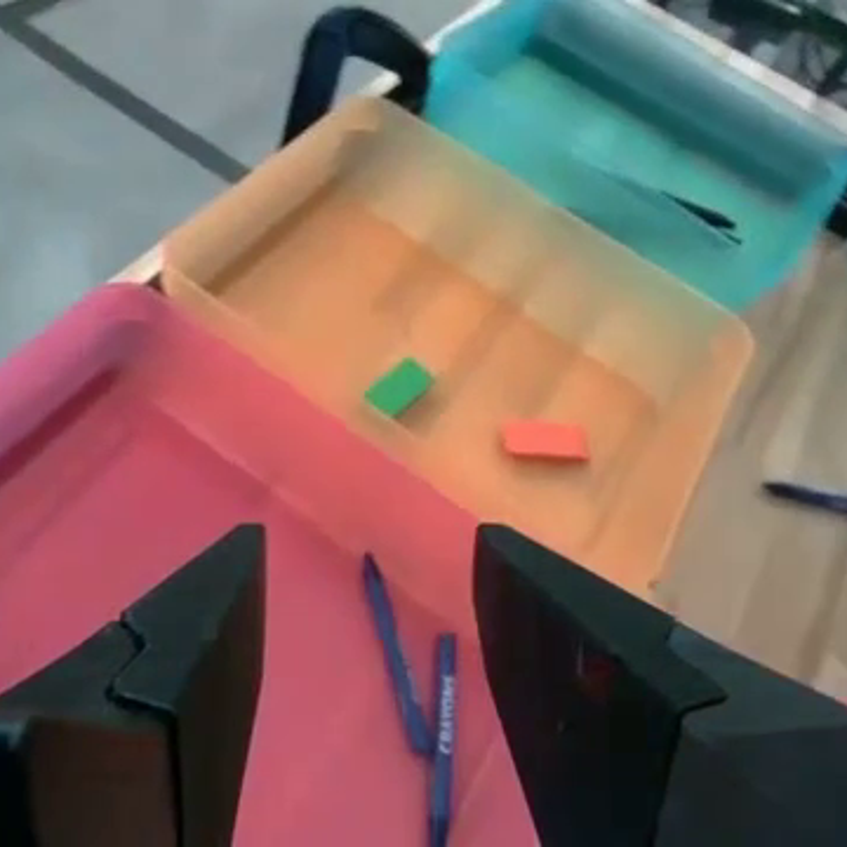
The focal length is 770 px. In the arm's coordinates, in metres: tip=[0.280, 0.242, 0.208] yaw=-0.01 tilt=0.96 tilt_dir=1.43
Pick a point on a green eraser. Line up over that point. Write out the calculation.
Green eraser: pixel (401, 389)
Spot straight below the gripper: (236, 800)
Gap right in the picture: about 0.072 m
Gap up in the picture: about 0.194 m
Picture right, in the arm's axes = (cos(yaw), sin(yaw)) = (cos(-0.01), sin(-0.01)) = (1.000, -0.010)
Picture up, in the arm's axes = (-sin(yaw), cos(yaw)) = (0.010, 1.000)
Move = gap right * picture right + gap up * picture up = 0.072 * (1.000, -0.010) + 0.194 * (0.010, 1.000) = (0.074, 0.193) m
New position = tip + move = (0.280, 0.242) + (0.074, 0.193) = (0.354, 0.435) m
Distance to move = sqrt(0.074^2 + 0.193^2) = 0.207 m
Lined up to begin with (within 0.02 m)? 0.207 >= 0.02, so no
